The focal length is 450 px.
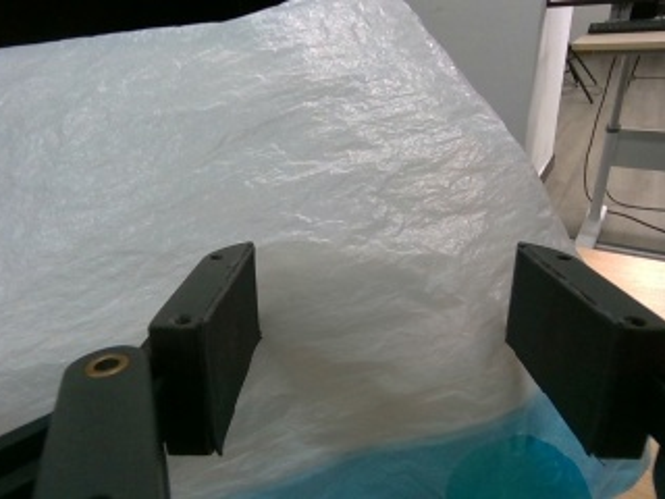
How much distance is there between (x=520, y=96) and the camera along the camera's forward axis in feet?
5.269

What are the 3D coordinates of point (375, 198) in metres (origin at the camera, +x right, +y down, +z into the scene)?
(0.014, -0.016, 0.144)

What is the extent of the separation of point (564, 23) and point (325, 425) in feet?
7.029

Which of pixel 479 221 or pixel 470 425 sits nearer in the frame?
pixel 470 425

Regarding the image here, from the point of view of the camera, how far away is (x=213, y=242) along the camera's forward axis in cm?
14.2

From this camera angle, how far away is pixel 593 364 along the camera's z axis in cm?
7.2

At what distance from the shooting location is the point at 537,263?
3.53 inches

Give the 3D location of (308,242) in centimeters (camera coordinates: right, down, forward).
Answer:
(-0.7, -0.2, 13.1)

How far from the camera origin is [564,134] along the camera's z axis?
279.0 cm

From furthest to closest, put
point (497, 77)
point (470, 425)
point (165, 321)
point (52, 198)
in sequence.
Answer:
point (497, 77), point (52, 198), point (470, 425), point (165, 321)

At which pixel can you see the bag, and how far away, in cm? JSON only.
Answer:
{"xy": [217, 134], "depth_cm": 16.9}

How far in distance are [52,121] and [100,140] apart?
0.94 inches

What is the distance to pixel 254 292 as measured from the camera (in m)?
0.104

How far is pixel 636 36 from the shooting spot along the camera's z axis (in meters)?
1.263

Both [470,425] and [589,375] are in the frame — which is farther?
[470,425]

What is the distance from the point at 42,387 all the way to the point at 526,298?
126mm

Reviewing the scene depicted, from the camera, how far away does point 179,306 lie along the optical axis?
0.075 m
